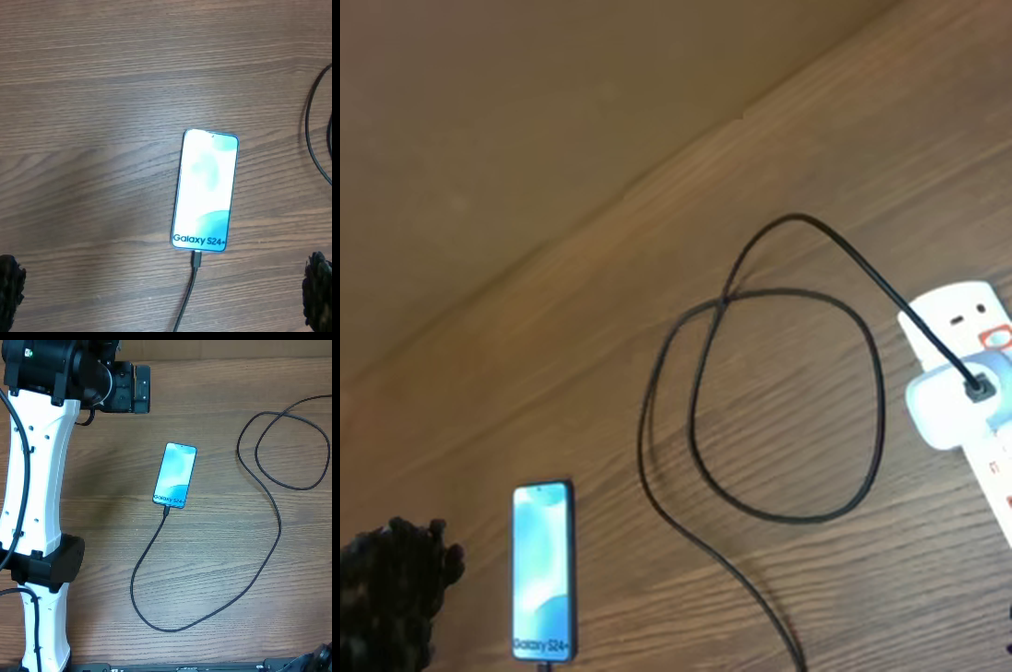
fingertip-to-plug seen at (x=966, y=396) lateral offset (centimeters) = 13.8 to the right
viewer distance to the plug seen at (x=966, y=396) (centimeters) = 37.0
